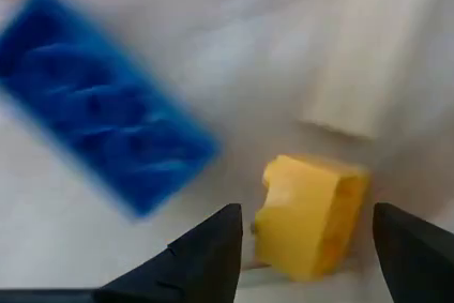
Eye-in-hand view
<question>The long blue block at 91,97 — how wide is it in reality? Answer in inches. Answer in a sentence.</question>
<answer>To fit around the long blue block at 91,97, the fingers should spread 1.2 inches.</answer>
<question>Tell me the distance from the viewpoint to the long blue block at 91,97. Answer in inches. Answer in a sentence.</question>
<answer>Measured from the camera, the long blue block at 91,97 is 3.9 inches away.</answer>
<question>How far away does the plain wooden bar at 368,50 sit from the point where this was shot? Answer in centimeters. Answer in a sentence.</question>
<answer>The z-distance from the camera to the plain wooden bar at 368,50 is 10.9 centimeters.</answer>
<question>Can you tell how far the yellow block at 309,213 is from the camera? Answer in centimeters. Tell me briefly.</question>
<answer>The depth of the yellow block at 309,213 is 9.6 centimeters.</answer>
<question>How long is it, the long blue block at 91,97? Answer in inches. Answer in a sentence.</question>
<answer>The object referred to as the long blue block at 91,97 is roughly 2.5 inches long.</answer>
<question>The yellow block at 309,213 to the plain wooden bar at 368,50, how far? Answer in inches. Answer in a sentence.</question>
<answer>The yellow block at 309,213 and the plain wooden bar at 368,50 sit about 2.1 inches from each other.</answer>
